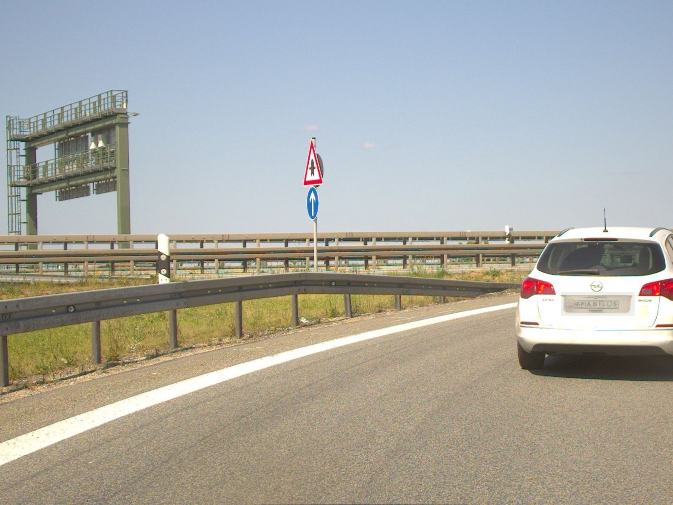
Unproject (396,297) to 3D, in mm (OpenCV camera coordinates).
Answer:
(1087, 798, 25886)

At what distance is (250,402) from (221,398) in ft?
1.33

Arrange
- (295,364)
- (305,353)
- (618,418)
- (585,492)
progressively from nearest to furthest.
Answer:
(585,492)
(618,418)
(295,364)
(305,353)

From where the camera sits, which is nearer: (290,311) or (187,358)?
(187,358)

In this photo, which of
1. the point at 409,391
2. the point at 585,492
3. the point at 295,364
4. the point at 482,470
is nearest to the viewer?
the point at 585,492

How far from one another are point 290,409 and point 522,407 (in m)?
1.93

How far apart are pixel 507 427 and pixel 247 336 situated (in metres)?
7.60

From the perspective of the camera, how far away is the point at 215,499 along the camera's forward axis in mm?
7860

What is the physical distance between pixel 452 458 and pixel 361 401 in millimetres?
2601

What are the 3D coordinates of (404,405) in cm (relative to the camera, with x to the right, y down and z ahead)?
(55, 122, 1164)

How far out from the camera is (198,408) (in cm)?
1104

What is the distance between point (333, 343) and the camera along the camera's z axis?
16.6 m

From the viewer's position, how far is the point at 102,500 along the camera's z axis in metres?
7.57

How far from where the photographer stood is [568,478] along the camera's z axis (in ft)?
28.0

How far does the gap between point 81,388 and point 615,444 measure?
4531 mm

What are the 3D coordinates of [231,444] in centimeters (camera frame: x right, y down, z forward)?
(-68, 125, 945)

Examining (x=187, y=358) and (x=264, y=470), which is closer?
(x=264, y=470)

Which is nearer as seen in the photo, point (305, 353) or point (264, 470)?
point (264, 470)

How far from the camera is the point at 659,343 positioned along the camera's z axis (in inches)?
517

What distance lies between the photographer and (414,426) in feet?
34.5

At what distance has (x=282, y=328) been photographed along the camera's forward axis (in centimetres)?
1850

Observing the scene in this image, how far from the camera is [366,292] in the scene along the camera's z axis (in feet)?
75.3

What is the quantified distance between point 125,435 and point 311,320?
415 inches
